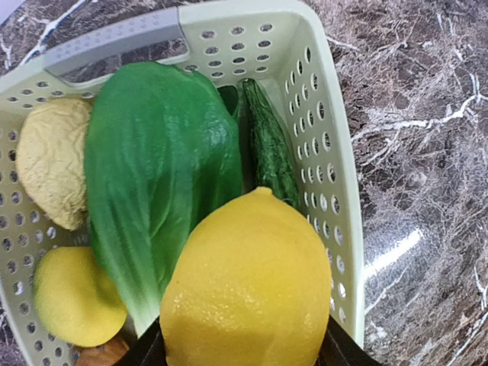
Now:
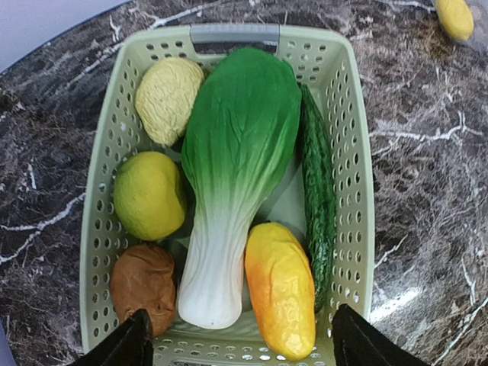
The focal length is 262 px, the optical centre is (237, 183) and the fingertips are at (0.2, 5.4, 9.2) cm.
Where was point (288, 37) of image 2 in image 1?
[199, 27]
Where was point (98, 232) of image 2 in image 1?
[43, 352]
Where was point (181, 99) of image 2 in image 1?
[64, 175]
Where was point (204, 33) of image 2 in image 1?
[63, 61]
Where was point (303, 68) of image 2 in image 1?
[242, 60]
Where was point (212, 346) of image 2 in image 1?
out of view
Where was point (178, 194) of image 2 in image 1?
[107, 293]
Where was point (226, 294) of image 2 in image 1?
out of view
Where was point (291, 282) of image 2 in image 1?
out of view
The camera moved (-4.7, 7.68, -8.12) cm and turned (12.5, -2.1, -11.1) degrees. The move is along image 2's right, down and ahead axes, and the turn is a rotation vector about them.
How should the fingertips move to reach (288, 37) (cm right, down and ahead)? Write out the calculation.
In image 1: (199, 27)
Lens distortion: too large to triangulate
Depth: about 20.4 cm
Right of the camera: about 4.5 cm
Down from the camera: about -12.9 cm
Offset = (right, down, depth) - fingertips = (4.5, -12.9, 20.4) - (0.2, 5.4, 9.2) = (4.3, -18.3, 11.2) cm
Would the fingertips close on that exact spot? no
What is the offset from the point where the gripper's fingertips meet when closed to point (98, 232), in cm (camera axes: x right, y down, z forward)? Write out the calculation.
In image 1: (43, 352)
Lens distortion: too large to triangulate
Depth: about 18.3 cm
Right of the camera: about -10.9 cm
Down from the camera: about 3.8 cm
Offset = (right, down, depth) - fingertips = (-10.9, 3.8, 18.3) - (0.2, 5.4, 9.2) = (-11.1, -1.6, 9.1) cm
Would the fingertips close on that exact spot? no
